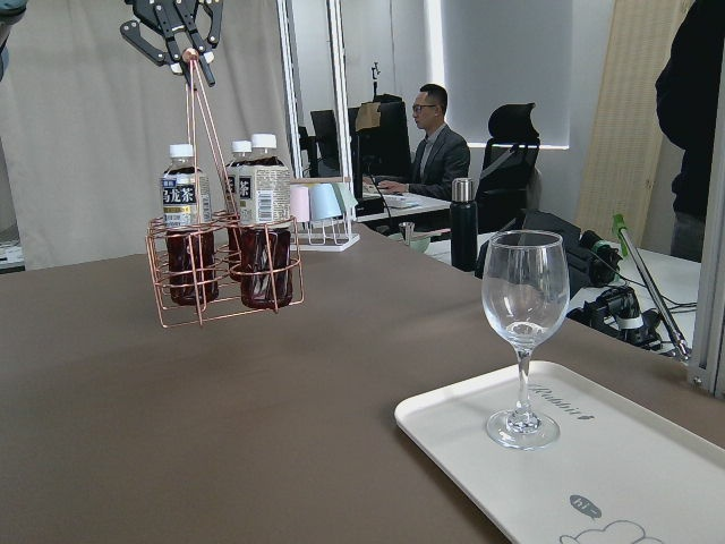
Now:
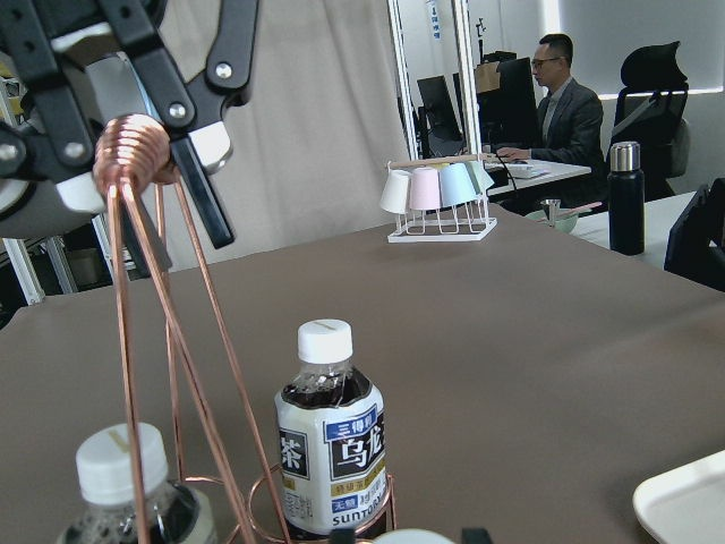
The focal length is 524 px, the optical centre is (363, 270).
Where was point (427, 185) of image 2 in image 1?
[299, 200]
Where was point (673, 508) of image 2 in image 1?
[423, 415]
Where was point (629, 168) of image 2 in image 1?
[465, 199]
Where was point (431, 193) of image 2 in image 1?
[302, 207]
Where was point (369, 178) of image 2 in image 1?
hidden
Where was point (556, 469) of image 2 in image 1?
[352, 398]
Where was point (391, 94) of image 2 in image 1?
[280, 120]
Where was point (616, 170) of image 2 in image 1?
[456, 200]
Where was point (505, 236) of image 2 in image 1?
[363, 248]
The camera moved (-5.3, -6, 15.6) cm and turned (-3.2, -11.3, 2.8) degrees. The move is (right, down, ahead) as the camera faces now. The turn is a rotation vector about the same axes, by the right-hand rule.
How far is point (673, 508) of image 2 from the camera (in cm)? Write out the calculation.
In image 1: (423, 415)
Lens distortion: small
With the camera's turn undone = (423, 415) rotated by (3.2, 11.3, -2.8) degrees = (537, 384)
Disparity in x = 537 - 673 = -136 px
Pixels from centre = 537 - 363 = 174 px
Depth = (focal length * move right - pixels from centre * move ahead) / disparity = (524 * (-5.3) - 174 * 15.6) / (-136) = (-2777.2 - 2714.4) / (-136) = -5491.6 / (-136) = 40.4 cm
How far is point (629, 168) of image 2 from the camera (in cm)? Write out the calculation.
In image 1: (465, 199)
Lens distortion: small
With the camera's turn undone = (465, 199) rotated by (3.2, 11.3, -2.8) degrees = (575, 156)
Disparity in x = 575 - 629 = -54 px
Pixels from centre = 575 - 363 = 212 px
Depth = (focal length * move right - pixels from centre * move ahead) / disparity = (524 * (-5.3) - 212 * 15.6) / (-54) = (-2777.2 - 3307.2) / (-54) = -6084.4 / (-54) = 112.7 cm
